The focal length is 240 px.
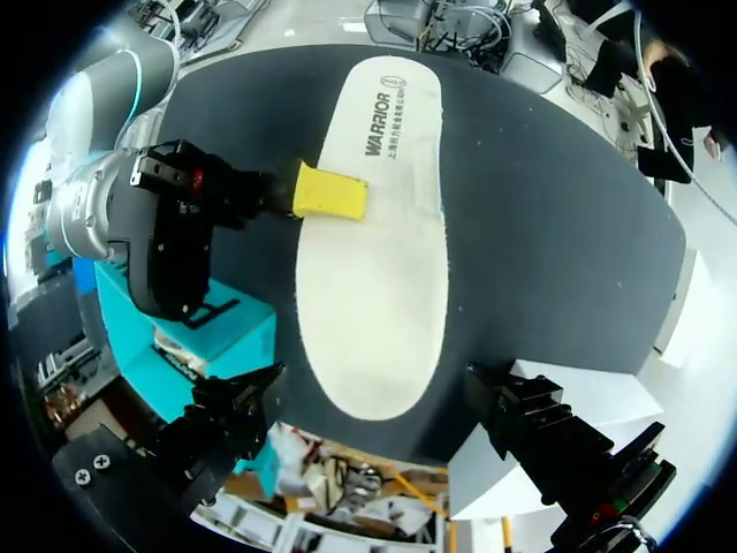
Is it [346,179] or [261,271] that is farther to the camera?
[261,271]

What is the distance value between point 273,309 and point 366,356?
0.843 feet

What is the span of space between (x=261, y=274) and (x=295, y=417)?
292mm

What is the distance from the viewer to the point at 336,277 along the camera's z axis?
0.13 metres

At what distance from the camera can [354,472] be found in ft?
4.25

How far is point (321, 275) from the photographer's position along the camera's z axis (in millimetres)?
128

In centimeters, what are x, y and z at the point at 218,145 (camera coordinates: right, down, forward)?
(-25.3, -22.1, 28.3)

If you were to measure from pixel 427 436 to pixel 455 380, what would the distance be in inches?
5.61

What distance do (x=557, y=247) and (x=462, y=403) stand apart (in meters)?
0.28

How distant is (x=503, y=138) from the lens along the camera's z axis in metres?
0.23

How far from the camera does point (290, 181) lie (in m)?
0.10

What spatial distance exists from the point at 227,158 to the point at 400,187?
323mm

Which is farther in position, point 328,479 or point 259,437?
point 328,479

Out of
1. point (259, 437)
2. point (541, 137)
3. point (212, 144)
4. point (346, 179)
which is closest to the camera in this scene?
point (259, 437)

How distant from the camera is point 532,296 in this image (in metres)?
0.28

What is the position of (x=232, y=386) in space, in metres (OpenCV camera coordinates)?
(-0.050, 0.036, 0.069)

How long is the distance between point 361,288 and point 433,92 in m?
0.14

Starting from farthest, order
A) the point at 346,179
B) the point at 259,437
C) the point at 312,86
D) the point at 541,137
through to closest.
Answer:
the point at 312,86, the point at 541,137, the point at 346,179, the point at 259,437

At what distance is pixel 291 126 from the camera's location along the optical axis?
10.36 inches

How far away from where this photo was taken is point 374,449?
0.41 metres

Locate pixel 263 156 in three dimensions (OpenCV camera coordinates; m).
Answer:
(-0.158, -0.178, 0.280)

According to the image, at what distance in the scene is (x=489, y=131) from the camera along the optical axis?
23.1 cm

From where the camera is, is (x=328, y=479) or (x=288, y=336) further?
(x=328, y=479)
